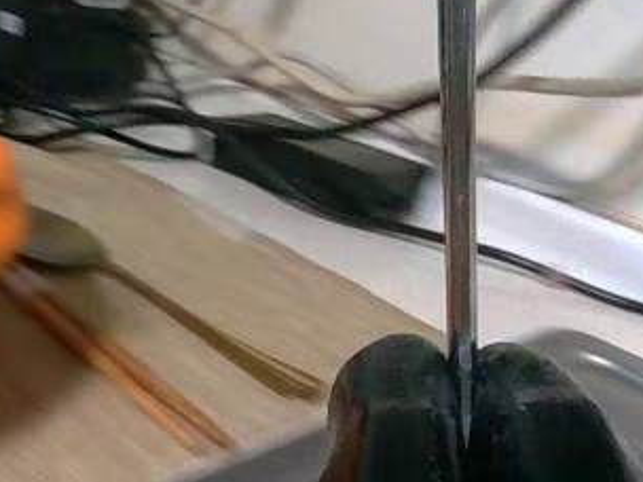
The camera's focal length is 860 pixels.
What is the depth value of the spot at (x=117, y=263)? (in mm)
The camera is 386mm from the spot at (x=117, y=263).

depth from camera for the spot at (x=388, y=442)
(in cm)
It's roughly 7.2cm from the lens.

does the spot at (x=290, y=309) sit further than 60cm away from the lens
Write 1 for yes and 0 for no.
0

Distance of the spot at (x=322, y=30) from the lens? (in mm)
I'd say 574mm.

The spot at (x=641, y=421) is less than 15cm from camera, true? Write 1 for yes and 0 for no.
0

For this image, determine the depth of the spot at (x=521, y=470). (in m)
Roughly 0.070m.

